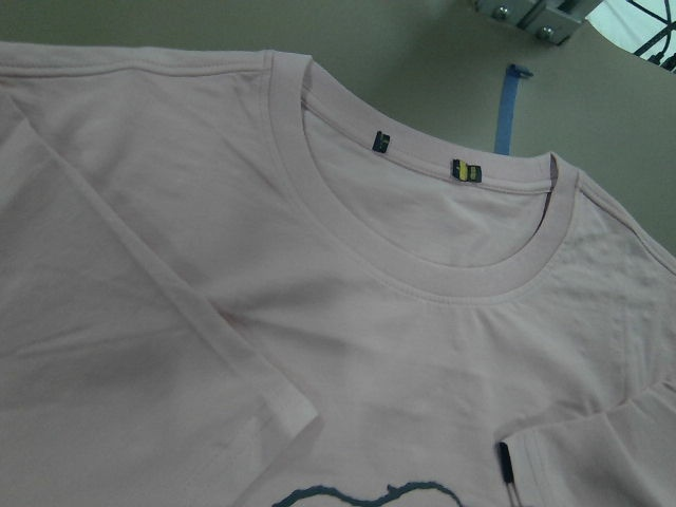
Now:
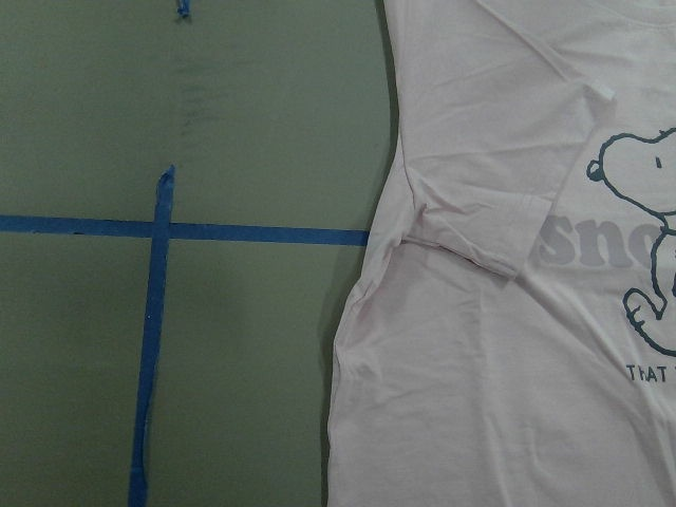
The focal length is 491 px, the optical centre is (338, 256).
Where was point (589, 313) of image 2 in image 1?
out of view
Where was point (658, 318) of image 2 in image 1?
out of view
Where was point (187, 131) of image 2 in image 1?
out of view
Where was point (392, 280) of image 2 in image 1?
out of view
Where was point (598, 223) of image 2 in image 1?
out of view
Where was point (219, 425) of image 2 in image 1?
out of view
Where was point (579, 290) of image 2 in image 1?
out of view
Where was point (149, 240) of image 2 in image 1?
out of view
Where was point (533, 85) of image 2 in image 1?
[171, 379]
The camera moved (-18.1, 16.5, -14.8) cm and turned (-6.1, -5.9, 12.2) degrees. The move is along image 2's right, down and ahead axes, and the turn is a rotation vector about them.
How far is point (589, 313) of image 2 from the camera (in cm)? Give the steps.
In image 1: out of view, so can't triangulate
Depth by eye ≈ 32.6 cm
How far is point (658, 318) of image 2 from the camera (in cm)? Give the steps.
In image 1: out of view, so can't triangulate
Depth by eye ≈ 33.4 cm
